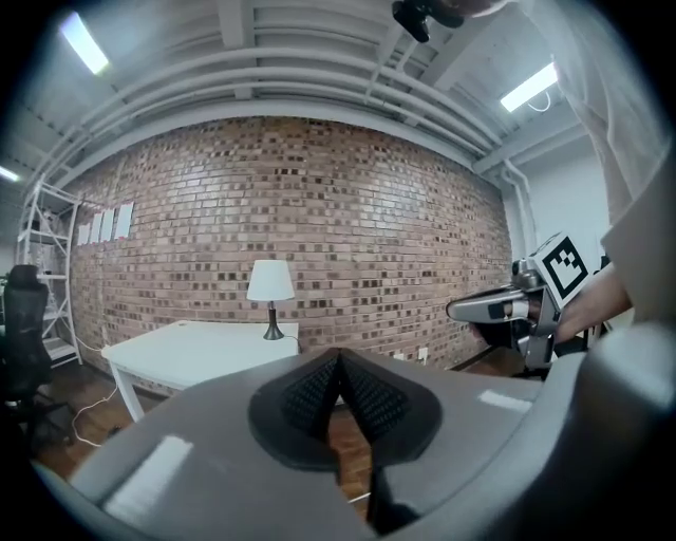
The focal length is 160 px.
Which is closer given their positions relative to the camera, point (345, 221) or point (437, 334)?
point (345, 221)

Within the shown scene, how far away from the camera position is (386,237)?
1143 mm

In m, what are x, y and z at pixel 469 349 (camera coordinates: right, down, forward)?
(1.456, 0.877, 1.367)

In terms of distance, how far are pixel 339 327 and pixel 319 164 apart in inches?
46.03

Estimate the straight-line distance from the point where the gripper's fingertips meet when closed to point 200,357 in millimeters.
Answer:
655

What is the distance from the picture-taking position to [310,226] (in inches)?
39.78

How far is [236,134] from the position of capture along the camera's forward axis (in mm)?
896

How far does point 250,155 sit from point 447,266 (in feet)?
6.078

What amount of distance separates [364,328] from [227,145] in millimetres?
1713

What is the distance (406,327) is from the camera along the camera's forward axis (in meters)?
1.154

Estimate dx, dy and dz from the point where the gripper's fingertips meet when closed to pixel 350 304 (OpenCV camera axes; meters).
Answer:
(0.072, 0.178, 0.942)

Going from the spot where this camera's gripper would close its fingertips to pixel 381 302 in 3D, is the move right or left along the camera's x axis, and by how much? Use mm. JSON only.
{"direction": "right", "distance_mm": 306}

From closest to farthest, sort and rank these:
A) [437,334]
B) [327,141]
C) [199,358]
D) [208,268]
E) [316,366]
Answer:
[316,366] → [199,358] → [208,268] → [327,141] → [437,334]

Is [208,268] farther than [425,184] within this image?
No

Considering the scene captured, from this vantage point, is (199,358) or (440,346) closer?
(199,358)

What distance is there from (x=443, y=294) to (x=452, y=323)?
1.109 feet

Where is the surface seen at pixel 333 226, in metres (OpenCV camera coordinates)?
(-0.033, -0.294, 1.048)

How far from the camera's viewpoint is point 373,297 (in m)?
1.097

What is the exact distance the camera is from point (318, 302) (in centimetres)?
100.3

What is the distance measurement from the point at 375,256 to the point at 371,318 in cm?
44.3

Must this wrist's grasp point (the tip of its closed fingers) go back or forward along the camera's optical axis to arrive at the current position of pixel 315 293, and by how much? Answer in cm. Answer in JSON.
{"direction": "forward", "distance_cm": 89.0}

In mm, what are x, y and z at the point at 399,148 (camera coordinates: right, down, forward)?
(581, -1151, 1234)

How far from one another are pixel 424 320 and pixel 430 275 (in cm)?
38.4

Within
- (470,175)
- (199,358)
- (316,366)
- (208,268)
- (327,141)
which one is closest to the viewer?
(316,366)

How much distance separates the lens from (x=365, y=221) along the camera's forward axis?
110.8 centimetres

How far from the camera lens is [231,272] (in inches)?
34.72

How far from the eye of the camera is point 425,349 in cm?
119.5
